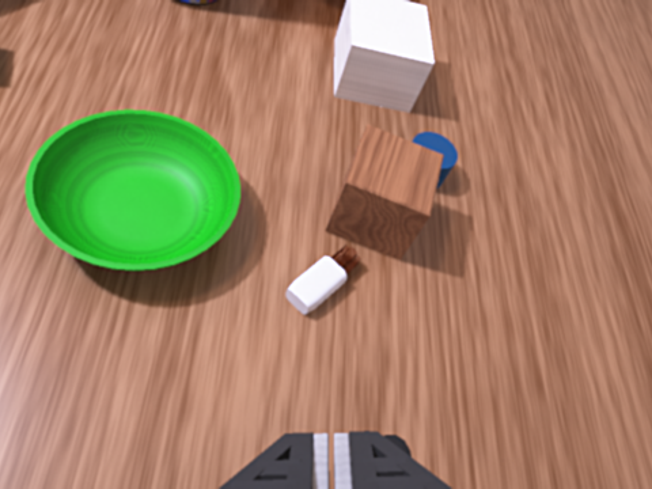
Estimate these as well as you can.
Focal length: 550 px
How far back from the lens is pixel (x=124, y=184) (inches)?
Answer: The camera is 11.8 in from pixel (x=124, y=184).
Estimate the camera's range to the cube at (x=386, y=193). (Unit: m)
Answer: 0.284 m.
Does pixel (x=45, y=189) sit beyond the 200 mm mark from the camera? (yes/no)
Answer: yes
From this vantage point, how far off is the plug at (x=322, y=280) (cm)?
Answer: Approximately 28.8 cm.
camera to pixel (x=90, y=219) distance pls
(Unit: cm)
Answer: Estimated at 28.4 cm.
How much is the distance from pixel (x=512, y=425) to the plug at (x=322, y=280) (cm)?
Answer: roughly 12.3 cm
